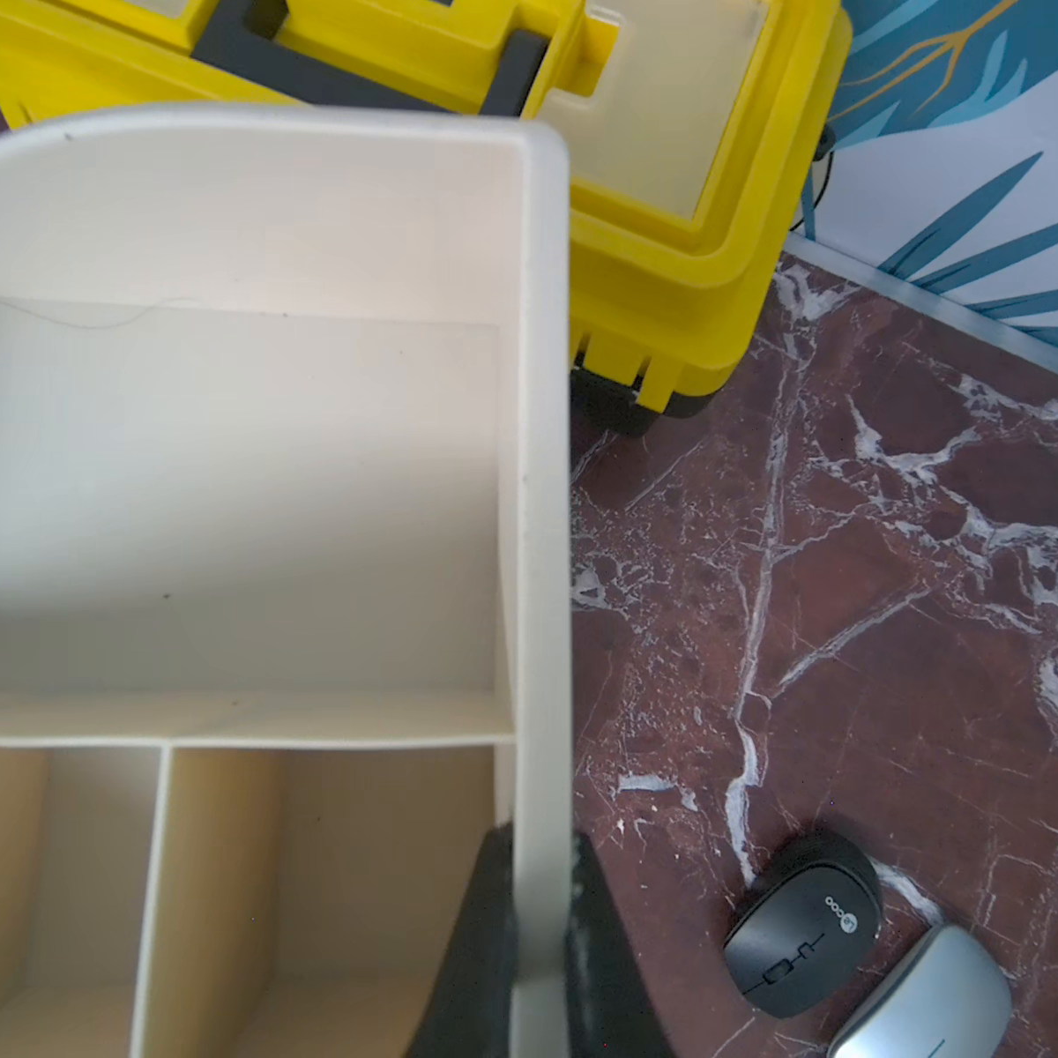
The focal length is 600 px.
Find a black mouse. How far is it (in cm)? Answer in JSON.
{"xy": [803, 935], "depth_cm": 32.7}
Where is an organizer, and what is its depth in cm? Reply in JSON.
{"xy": [138, 614], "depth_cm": 14.6}
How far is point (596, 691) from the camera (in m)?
0.372
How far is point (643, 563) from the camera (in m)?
0.384
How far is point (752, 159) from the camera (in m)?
0.226
